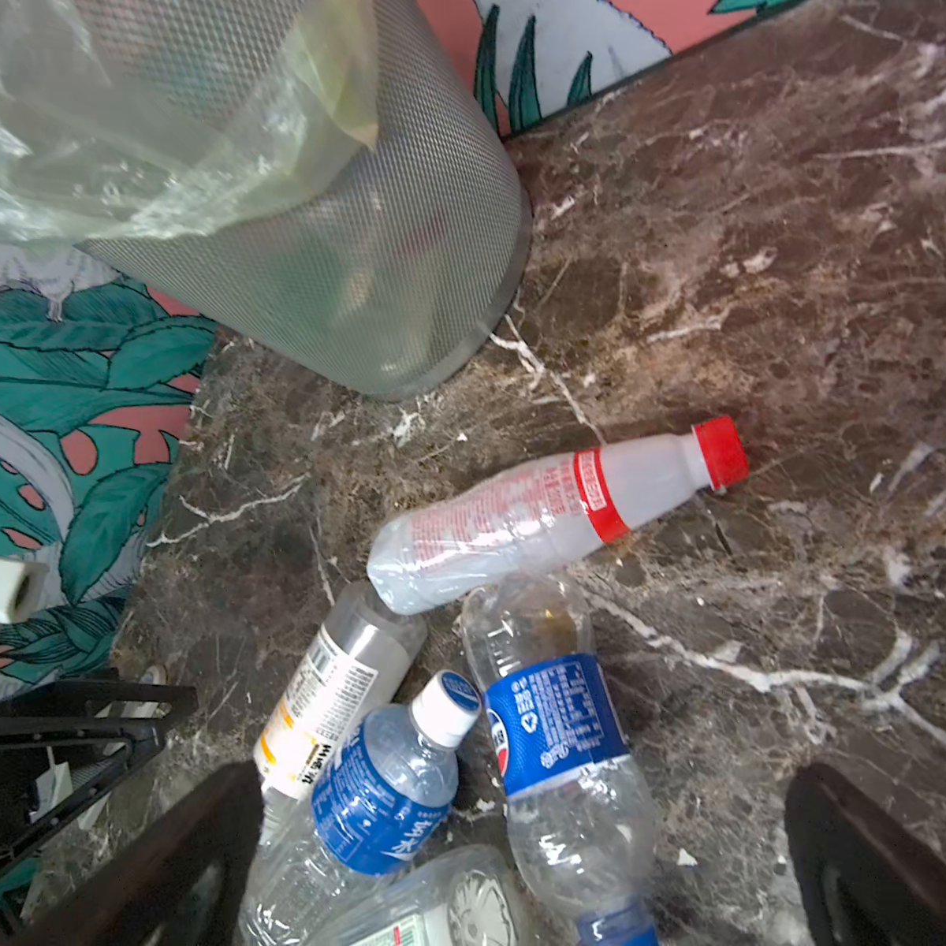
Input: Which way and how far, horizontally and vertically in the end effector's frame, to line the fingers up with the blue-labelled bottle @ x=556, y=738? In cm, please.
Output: Move the gripper 1.7 cm right and 9.4 cm down.
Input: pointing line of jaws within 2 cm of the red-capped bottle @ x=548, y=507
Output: No
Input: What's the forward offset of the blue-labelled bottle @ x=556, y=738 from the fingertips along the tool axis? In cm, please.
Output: Still 8.9 cm.
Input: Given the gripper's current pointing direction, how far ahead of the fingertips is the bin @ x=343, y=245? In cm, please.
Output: Something like 26.1 cm.
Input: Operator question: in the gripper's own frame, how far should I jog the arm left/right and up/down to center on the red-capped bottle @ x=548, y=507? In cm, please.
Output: To center the red-capped bottle @ x=548, y=507 on the tool axis, the gripper moves 1.7 cm right and 3.6 cm down.
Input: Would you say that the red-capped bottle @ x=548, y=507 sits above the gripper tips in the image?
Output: Yes.
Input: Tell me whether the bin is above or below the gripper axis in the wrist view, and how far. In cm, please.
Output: Looks like 6.9 cm up.
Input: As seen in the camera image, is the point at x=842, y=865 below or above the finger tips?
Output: The point at x=842, y=865 appears below the finger tips in the camera image.
